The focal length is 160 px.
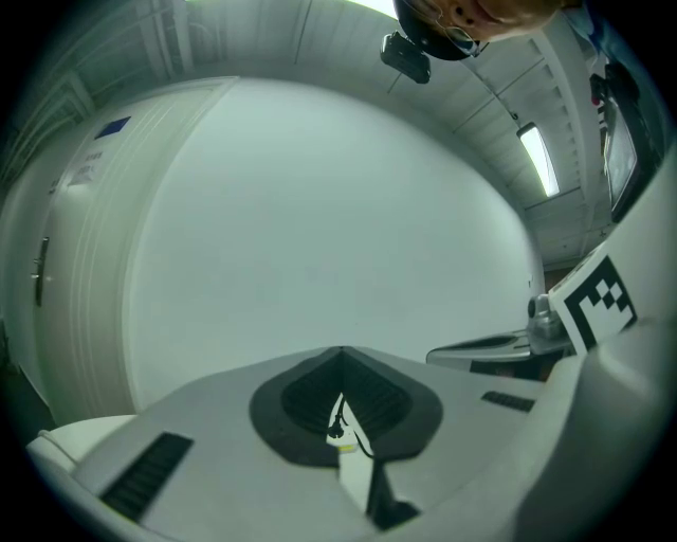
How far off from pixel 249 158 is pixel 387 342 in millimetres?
678

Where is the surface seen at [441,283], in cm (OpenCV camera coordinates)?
(38.9, 4.9, 54.6)

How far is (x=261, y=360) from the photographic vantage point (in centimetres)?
32.3

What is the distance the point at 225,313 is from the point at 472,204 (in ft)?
4.09

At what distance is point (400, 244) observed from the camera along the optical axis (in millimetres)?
501

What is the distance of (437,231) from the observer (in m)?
0.58

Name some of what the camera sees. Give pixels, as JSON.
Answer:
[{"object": "black plug", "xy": [333, 431]}]

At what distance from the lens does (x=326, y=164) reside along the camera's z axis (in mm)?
454

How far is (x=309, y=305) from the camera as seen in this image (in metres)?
0.38

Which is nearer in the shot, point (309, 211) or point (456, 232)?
point (309, 211)

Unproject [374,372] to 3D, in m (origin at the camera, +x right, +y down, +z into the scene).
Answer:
(0.018, 0.050, 0.070)

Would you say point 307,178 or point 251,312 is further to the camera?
point 307,178

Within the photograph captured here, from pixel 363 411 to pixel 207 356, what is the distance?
0.40 metres

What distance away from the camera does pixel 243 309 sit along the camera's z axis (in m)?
0.33

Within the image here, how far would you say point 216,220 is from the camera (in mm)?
328

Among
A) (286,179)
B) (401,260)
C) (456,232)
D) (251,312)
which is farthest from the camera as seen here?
(456,232)

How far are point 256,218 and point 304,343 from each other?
0.33m

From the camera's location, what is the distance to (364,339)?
0.41 meters
